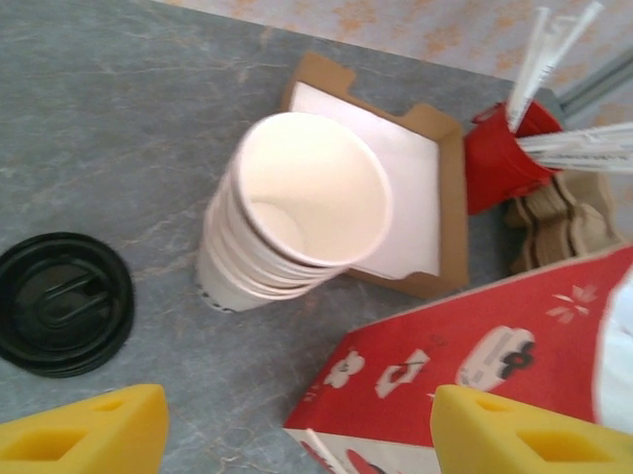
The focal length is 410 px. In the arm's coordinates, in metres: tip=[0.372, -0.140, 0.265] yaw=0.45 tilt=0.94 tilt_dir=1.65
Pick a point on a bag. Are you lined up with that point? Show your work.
Bag: pixel (487, 346)
Spot straight below the gripper: (155, 417)
Error right in the picture ≈ 0.128 m
Error up in the picture ≈ 0.030 m
Picture right, in the arm's axes = (cos(yaw), sin(yaw)) = (cos(0.45), sin(0.45)) = (0.900, 0.435)
Picture up, in the arm's axes = (-sin(yaw), cos(yaw)) = (-0.435, 0.900)
Move = error right × picture right + error up × picture up = 0.128 × (0.900, 0.435) + 0.030 × (-0.435, 0.900) = (0.102, 0.083) m
Goal = tip + move = (0.372, -0.140) + (0.102, 0.083) = (0.474, -0.057) m
Distance to move = √(0.102² + 0.083²) = 0.132 m
Lined up (within 0.02 m)? 0.132 ≥ 0.02, so no
